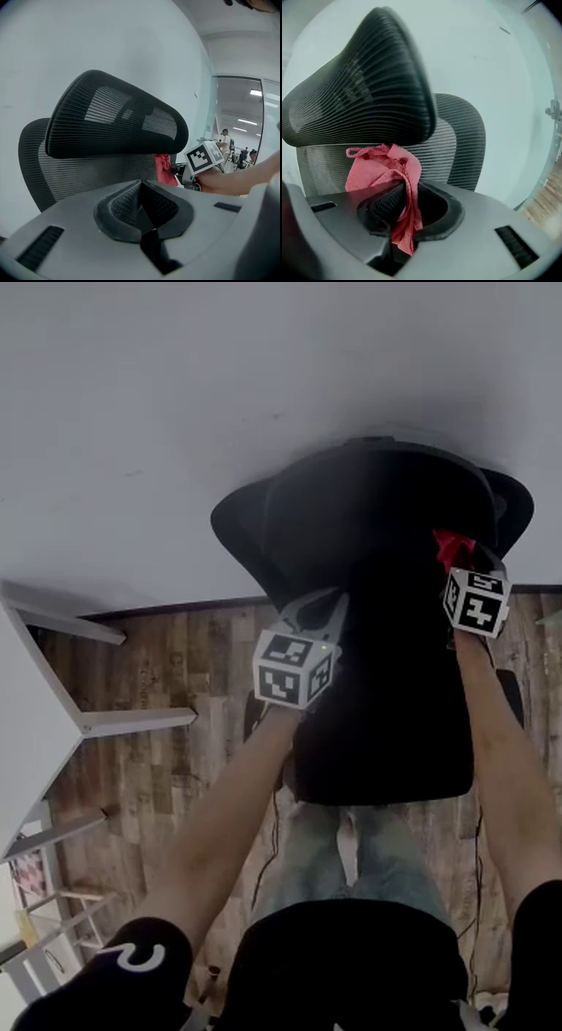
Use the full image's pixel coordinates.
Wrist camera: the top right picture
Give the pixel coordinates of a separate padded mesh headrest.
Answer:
(364,82)

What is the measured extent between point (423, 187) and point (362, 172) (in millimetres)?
87

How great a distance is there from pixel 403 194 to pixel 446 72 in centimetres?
25.2

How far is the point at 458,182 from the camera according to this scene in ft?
0.360

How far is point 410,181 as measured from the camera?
0.304 feet

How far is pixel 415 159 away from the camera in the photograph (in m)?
0.100

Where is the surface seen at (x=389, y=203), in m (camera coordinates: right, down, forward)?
(-0.031, 0.062, 0.064)

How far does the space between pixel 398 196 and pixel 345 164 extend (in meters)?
0.124

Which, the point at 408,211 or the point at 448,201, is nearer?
the point at 448,201

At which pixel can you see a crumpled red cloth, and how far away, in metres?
(384, 167), 0.100 metres

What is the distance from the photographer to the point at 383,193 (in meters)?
0.062

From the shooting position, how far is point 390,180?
9.5cm

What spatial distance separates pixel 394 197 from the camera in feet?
0.238

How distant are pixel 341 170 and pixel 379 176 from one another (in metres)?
0.105

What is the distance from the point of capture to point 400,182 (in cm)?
8.9

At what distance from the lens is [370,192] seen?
0.059 m

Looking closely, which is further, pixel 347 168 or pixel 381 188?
pixel 347 168

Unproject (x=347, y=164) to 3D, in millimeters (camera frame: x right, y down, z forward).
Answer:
(-137, 47, 115)
